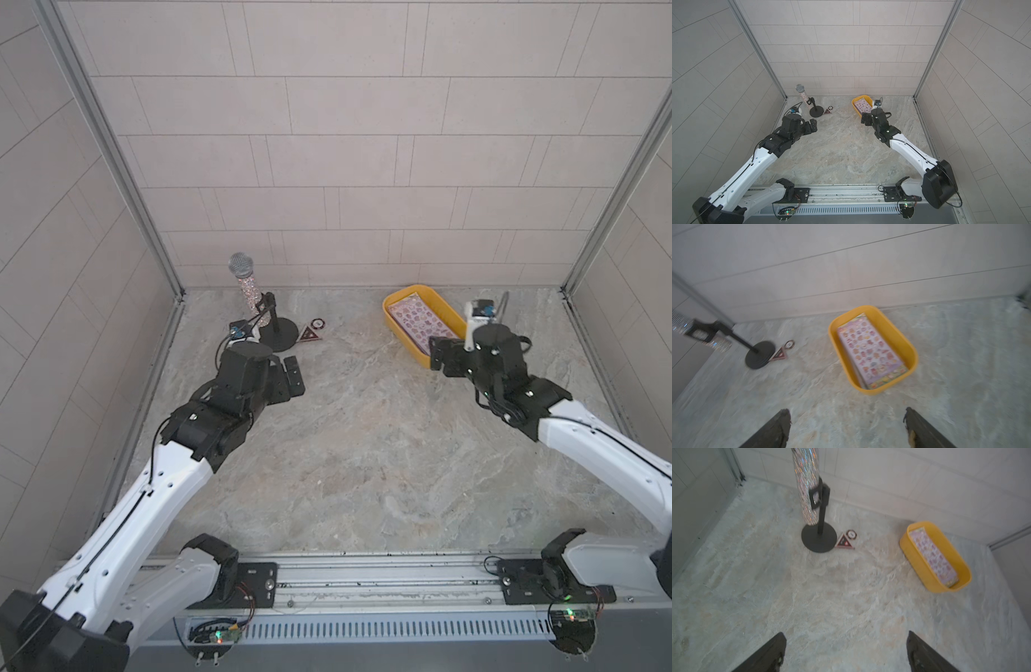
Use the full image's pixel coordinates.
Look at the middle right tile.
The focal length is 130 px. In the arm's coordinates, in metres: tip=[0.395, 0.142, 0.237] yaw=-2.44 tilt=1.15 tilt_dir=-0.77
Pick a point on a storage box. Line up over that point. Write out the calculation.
Storage box: pixel (893, 328)
Going straight down, the gripper lands at: (871, 437)
Gap right in the picture ≈ 0.090 m
Gap up in the picture ≈ 0.217 m
Picture right, in the arm's axes = (cos(yaw), sin(yaw)) = (cos(-2.44), sin(-2.44)) = (-0.764, -0.645)
Picture up, in the arm's axes = (-sin(yaw), cos(yaw)) = (0.645, -0.764)
Move = gap right · picture right + gap up · picture up = 0.090 · (-0.764, -0.645) + 0.217 · (0.645, -0.764) = (0.071, -0.224) m
New position = tip + move = (0.395, 0.142) + (0.071, -0.224) = (0.466, -0.082) m
Length of the move = √(0.071² + (-0.224)²) = 0.235 m
Lined up to begin with (within 0.02 m)? 0.235 ≥ 0.02, so no
